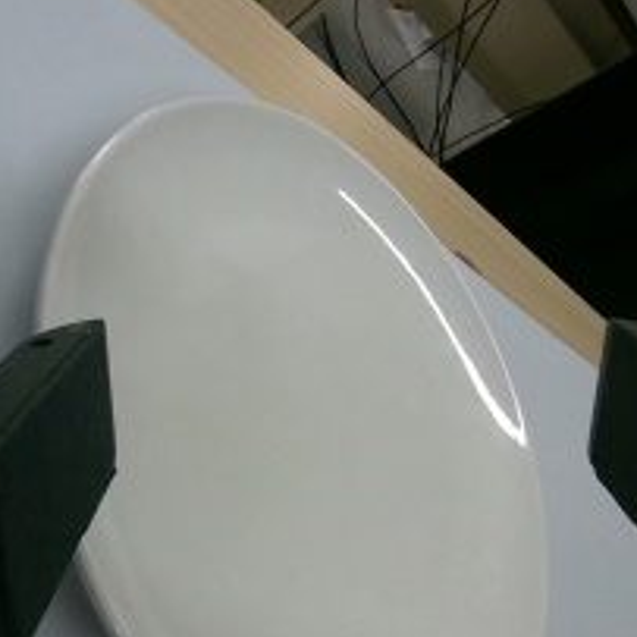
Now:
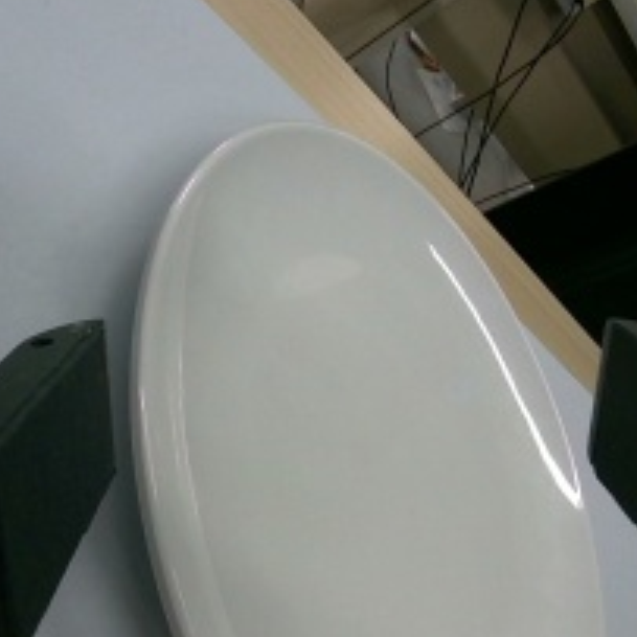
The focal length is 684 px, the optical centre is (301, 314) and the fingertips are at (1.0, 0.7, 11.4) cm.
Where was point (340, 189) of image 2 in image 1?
[263, 156]
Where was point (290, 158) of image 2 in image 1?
[205, 132]
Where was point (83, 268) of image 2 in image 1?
out of view
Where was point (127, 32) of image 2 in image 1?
[28, 22]
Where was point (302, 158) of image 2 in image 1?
[219, 130]
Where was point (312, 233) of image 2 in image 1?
[236, 204]
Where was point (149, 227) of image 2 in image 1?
[51, 214]
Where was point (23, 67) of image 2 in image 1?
out of view
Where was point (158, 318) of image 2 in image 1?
[56, 309]
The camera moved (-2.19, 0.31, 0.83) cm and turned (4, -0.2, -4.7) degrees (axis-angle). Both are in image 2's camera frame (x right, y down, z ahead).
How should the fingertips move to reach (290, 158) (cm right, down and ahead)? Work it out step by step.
In image 1: (205, 132)
Lens distortion: small
Corrected for the turn = (205, 132) rotated by (-4, 0.2, 4.7) degrees = (222, 175)
Disparity in x = 222 - 290 = -68 px
Pixels from centre = 222 - 301 = -79 px
Depth = (focal length * move right - pixels from centre * move ahead) / disparity = (684 * (-2.19) - (-79) * 0.83) / (-68) = (-1497.96 - (-65.57)) / (-68) = -1432.39 / (-68) = 21.1 cm
Right of the camera = (x - centre x) * depth / focal length = (290 - 301) * 21.1 / 684 = -0.3 cm
Down from the camera = (y - centre y) * depth / focal length = (158 - 314) * 21.1 / 684 = -4.8 cm
From the fingertips = (right, down, depth) - fingertips = (-0.3, -4.8, 21.1) - (1.0, 0.7, 11.4) = (-1.3, -5.5, 9.7) cm
Would closing now pinch that exact spot? no
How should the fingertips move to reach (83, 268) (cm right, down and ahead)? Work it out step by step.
In image 1: out of view, so can't triangulate
Estimated depth ~ 14.3 cm
Right of the camera = (x - centre x) * depth / focal length = (83 - 301) * 14.3 / 684 = -4.6 cm
Down from the camera = (y - centre y) * depth / focal length = (268 - 314) * 14.3 / 684 = -1.0 cm
From the fingertips = (right, down, depth) - fingertips = (-4.6, -1.0, 14.3) - (1.0, 0.7, 11.4) = (-5.6, -1.7, 2.9) cm
Would closing now pinch that exact spot? no
